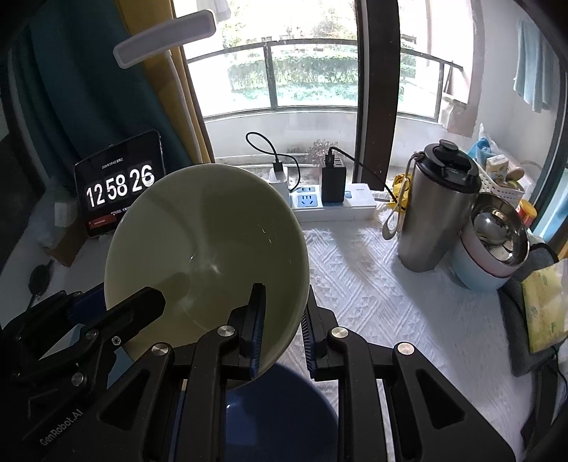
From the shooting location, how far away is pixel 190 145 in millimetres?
368

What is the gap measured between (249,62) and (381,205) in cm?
173.0

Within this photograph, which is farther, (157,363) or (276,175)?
(276,175)

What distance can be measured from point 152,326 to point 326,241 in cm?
26.8

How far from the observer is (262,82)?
151.4 cm

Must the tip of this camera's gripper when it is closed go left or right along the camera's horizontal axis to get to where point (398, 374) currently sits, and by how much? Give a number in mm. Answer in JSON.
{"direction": "right", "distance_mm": 38}

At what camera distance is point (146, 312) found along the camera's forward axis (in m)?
0.096

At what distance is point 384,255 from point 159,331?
11.70 inches

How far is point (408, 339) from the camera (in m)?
0.205

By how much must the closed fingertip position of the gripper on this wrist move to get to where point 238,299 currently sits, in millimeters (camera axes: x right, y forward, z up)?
(-30, 11, -9)

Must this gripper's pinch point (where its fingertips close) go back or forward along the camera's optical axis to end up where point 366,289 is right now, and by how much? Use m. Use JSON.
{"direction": "forward", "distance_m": 0.135}

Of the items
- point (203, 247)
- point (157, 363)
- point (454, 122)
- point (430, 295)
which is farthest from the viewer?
point (454, 122)

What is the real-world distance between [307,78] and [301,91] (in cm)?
13.1

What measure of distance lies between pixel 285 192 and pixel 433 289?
262mm

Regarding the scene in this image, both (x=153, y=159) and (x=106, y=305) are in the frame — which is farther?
(x=153, y=159)

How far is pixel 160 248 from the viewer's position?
136 mm

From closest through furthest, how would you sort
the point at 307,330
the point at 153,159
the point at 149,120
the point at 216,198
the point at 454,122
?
the point at 307,330 < the point at 216,198 < the point at 149,120 < the point at 153,159 < the point at 454,122

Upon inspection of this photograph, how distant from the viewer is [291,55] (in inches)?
52.11

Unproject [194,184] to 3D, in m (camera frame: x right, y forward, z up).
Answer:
(-0.053, 0.124, 0.029)

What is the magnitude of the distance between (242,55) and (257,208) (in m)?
1.888

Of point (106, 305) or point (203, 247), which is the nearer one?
point (106, 305)

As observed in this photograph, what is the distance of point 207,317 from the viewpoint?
138 millimetres

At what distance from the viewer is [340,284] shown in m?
0.275

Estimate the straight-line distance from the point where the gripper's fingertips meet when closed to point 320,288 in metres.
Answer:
0.159

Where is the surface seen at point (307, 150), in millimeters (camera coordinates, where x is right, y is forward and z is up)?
(223, 1745, 685)

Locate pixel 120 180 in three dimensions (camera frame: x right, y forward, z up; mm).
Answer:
(-329, 350, 106)

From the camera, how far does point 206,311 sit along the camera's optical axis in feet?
0.461
